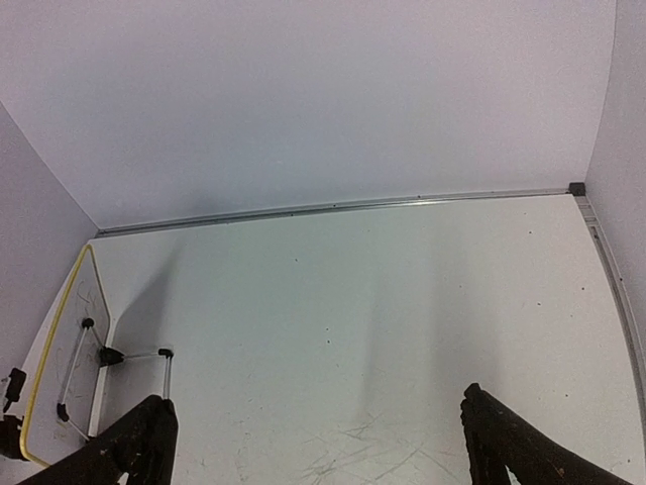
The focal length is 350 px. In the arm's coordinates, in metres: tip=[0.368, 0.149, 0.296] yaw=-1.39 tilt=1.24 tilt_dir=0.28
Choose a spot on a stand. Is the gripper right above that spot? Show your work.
Stand: pixel (61, 374)
Spot straight below the gripper: (397, 481)
Error right in the image ≈ -0.380 m
Error up in the image ≈ 0.087 m
Image right, in the arm's axes = (cos(yaw), sin(yaw)) = (cos(-1.39), sin(-1.39)) = (0.180, -0.984)
Image up, in the arm's axes = (-sin(yaw), cos(yaw)) = (0.984, 0.180)
Move = error right * image right + error up * image up = -0.380 * (0.180, -0.984) + 0.087 * (0.984, 0.180) = (0.017, 0.390) m
Target = tip + move = (0.368, 0.149) + (0.017, 0.390) = (0.385, 0.539) m
Length of the move = sqrt(0.017^2 + 0.390^2) = 0.390 m
Lined up (within 0.02 m)? 0.390 >= 0.02, so no
